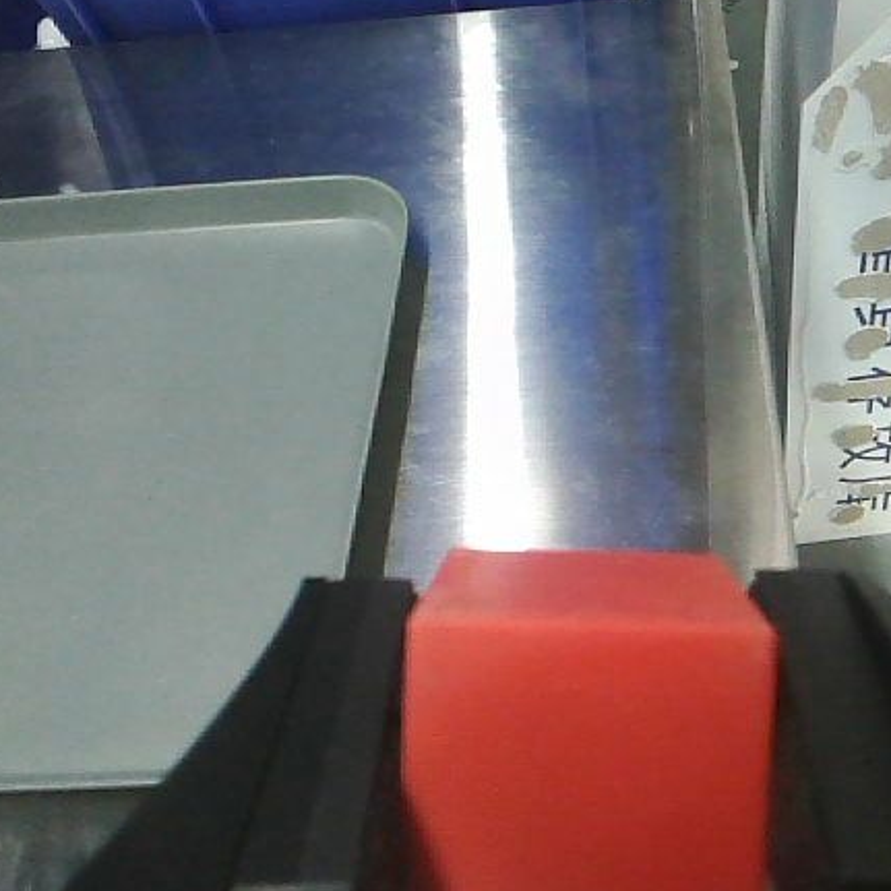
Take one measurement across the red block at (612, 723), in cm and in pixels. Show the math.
Real size ≈ 3.3 cm
Opposite edges: (404, 723), (772, 723)
Size in the image = 772 - 404 = 368 px
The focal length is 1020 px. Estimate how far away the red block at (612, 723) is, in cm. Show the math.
Distance from the camera = focal length × real size / size in the image = 1020 × 3.3 / 368 = 9.1 cm
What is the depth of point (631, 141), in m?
0.448
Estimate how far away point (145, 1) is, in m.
0.551
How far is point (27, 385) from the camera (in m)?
0.385
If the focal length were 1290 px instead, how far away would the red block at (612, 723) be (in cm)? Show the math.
Distance from the camera = focal length × real size / size in the image = 1290 × 3.3 / 368 = 11.6 cm
